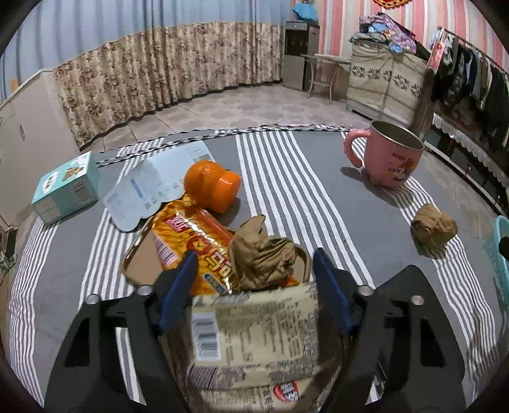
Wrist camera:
Sweeping sideways from the photo's centre, which direction gets you to the edge without ever passing the pink mug, right or left?
left

Which way should I slide the picture under the crop box to centre the pink mug, left or right?
left

Scanning the photo bottom row first and moving up, which gets encountered earlier, the tan printed wrapper or the pink mug?
the tan printed wrapper

Would pulling the pale flattened carton at column 153, row 187 to the right bring it closer to the centre of the photo?
yes

In 'the pink mug is ___ the camera than the tan printed wrapper', which phrase, farther from or closer to, would make the sentence wrong?
closer to

If this photo were turned upside down, which would then appear lower in it: the crumpled brown paper wad or the tan printed wrapper?
the crumpled brown paper wad

